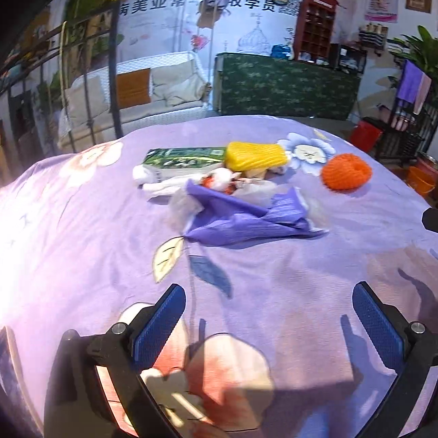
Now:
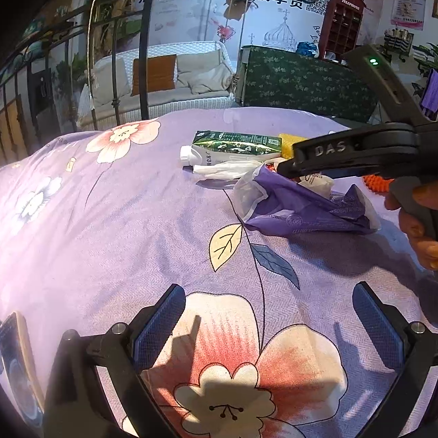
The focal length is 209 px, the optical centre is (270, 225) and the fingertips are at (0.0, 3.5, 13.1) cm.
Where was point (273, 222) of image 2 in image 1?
[208, 233]
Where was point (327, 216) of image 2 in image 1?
[261, 223]
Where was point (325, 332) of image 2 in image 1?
[254, 341]
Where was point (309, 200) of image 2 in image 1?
[242, 209]
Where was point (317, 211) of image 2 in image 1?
[250, 218]
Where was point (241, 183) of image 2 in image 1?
[176, 198]
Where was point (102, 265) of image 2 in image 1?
[68, 281]
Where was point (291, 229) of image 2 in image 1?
[227, 238]
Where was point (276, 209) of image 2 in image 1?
[211, 220]
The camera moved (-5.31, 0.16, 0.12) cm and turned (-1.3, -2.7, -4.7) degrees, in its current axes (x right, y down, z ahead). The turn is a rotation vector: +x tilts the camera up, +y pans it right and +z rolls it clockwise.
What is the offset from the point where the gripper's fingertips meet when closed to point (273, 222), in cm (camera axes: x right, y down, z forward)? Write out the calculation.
In image 1: (208, 233)
Lens distortion: small
With the camera's turn undone = (208, 233) rotated by (1.3, 2.7, 4.7) degrees = (218, 224)
Parallax in x = 218 − 273 = -55 px
Pixels from centre = 218 − 270 = -52 px
Depth = (focal length × move right − pixels from centre × move ahead) ÷ parallax = (209 × (-5.31) − (-52) × 0.12) ÷ (-55) = (-1109.79 − (-6.24)) ÷ (-55) = -1103.55 ÷ (-55) = 20.1 cm
Right of the camera = (x − centre x) × depth ÷ focal length = (273 − 270) × 20.1 ÷ 209 = 0.3 cm
Down from the camera = (y − centre y) × depth ÷ focal length = (222 − 225) × 20.1 ÷ 209 = -0.3 cm
From the fingertips = (right, down, depth) − fingertips = (0.3, -0.3, 20.1) − (0.0, 3.5, 13.1) = (0.3, -3.8, 7.0) cm
Between the fingers? no
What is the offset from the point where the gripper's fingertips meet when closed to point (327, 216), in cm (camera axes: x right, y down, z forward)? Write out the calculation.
In image 1: (261, 223)
Lens distortion: small
With the camera's turn undone = (261, 223) rotated by (1.3, 2.7, 4.7) degrees = (271, 218)
Parallax in x = 271 − 327 = -56 px
Pixels from centre = 271 − 270 = 1 px
Depth = (focal length × move right − pixels from centre × move ahead) ÷ parallax = (209 × (-5.31) − 1 × 0.12) ÷ (-56) = (-1109.79 − 0.12) ÷ (-56) = -1109.91 ÷ (-56) = 19.8 cm
Right of the camera ≈ 5.6 cm
Down from the camera ≈ -0.9 cm
From the fingertips = (right, down, depth) − fingertips = (5.6, -0.9, 19.8) − (0.0, 3.5, 13.1) = (5.6, -4.4, 6.7) cm
Between the fingers? no
